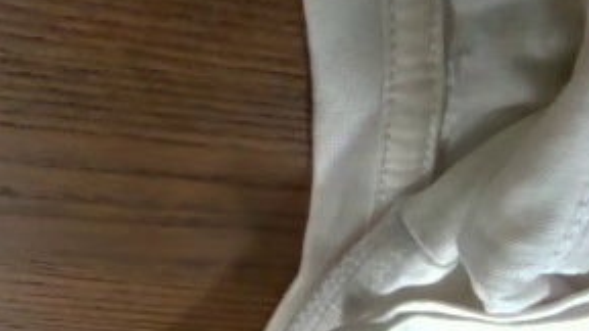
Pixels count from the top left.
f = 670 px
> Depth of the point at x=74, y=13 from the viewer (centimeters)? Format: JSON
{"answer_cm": 10.8}
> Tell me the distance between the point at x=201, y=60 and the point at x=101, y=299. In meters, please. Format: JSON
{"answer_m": 0.060}
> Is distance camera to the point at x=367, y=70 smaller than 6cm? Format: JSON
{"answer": false}
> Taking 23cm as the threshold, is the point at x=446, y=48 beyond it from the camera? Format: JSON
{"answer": false}
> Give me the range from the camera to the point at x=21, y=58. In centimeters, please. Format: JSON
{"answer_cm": 11.2}
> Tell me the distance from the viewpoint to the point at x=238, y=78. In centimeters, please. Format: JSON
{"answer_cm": 11.7}
